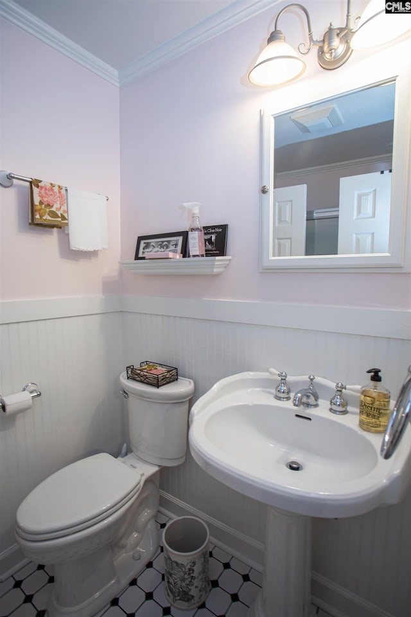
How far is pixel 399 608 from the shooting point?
3.26 feet

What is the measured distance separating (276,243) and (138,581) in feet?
4.80

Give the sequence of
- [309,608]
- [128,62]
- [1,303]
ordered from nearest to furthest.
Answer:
[309,608] < [1,303] < [128,62]

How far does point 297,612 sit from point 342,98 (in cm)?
164

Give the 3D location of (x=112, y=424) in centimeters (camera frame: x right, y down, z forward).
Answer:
(-51, 64, 170)

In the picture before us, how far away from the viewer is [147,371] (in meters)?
1.41

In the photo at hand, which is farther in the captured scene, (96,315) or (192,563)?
(96,315)

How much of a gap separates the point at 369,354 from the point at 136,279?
3.73ft

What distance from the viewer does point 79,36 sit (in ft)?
4.34

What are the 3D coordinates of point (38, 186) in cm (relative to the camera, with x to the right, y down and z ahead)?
(-67, -49, 124)

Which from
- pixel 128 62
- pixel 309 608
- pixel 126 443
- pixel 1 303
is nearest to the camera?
pixel 309 608

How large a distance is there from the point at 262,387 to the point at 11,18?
1.70m

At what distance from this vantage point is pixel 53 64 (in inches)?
52.4

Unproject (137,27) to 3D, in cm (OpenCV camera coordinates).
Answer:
(-28, -117, 128)

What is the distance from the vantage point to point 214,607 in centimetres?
116

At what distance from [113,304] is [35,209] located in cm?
60

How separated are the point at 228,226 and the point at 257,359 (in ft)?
1.82

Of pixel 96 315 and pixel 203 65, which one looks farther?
pixel 96 315

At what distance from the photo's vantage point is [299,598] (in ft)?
3.17

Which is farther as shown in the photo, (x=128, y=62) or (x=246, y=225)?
(x=128, y=62)

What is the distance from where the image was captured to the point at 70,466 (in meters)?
1.27

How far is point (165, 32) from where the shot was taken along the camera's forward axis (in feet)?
4.27

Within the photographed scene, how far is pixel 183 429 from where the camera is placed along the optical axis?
1362 mm
